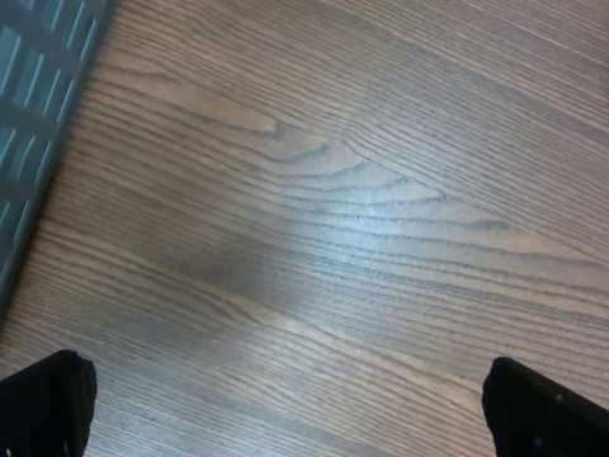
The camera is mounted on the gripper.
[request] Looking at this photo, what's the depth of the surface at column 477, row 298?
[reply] 31.1 cm
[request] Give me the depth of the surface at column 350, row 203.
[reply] 29.6 cm
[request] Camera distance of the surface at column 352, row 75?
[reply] 29.2 cm
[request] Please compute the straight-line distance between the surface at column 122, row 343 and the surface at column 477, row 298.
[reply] 25.9 cm
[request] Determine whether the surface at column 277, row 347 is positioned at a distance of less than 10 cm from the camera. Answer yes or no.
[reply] no
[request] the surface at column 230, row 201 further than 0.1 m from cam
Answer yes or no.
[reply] yes
